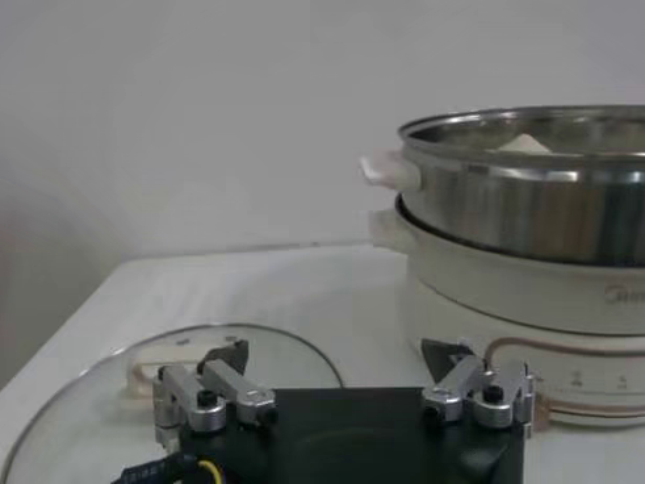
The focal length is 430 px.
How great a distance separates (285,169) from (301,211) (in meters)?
0.074

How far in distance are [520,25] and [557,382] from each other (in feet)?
1.719

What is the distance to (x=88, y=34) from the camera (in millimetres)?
610

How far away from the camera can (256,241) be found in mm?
738

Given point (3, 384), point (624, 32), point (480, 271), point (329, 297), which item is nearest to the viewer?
point (480, 271)

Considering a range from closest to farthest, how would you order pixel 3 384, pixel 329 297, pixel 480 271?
pixel 480 271, pixel 329 297, pixel 3 384

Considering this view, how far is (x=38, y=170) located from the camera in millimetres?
678

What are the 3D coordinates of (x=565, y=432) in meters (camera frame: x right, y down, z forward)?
(0.193, 0.151, 0.345)

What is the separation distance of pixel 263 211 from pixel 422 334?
38.8 centimetres

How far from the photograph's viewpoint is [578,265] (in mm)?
288

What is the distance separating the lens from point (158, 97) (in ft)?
2.120

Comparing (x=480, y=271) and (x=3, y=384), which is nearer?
(x=480, y=271)

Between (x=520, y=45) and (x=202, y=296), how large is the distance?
582 mm

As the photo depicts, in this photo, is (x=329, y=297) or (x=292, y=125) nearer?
(x=329, y=297)

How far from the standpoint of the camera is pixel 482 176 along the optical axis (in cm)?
30.7

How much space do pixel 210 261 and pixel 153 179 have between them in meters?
0.160

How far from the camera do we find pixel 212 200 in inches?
27.91

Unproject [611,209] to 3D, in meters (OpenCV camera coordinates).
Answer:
(0.179, -0.020, 0.272)

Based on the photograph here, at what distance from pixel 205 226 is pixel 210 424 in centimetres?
60.1

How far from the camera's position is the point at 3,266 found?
735mm

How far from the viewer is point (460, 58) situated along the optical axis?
2.107ft

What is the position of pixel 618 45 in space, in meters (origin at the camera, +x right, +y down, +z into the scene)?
(0.430, -0.285, 0.643)

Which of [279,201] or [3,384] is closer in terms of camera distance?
[279,201]
